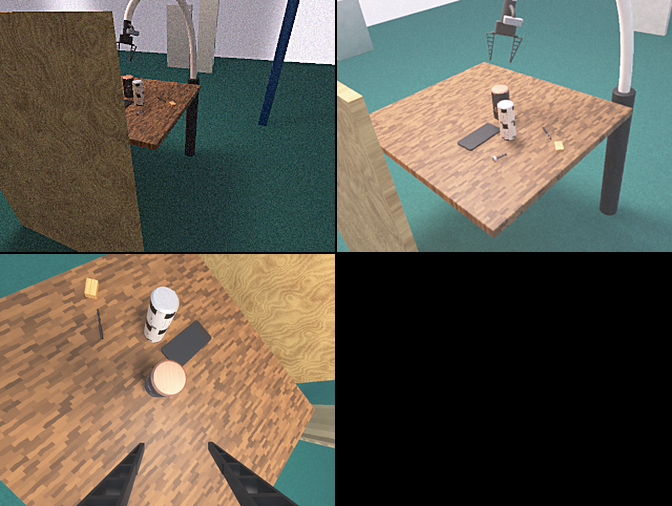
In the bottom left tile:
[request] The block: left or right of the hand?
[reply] left
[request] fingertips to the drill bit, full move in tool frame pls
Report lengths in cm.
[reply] 17.4 left, 20.3 up, 17.8 forward
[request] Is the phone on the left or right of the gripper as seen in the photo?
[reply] right
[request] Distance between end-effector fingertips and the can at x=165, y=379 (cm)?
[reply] 10.8
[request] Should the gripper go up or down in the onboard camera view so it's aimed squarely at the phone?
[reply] up
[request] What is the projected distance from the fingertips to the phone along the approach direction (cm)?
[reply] 23.2
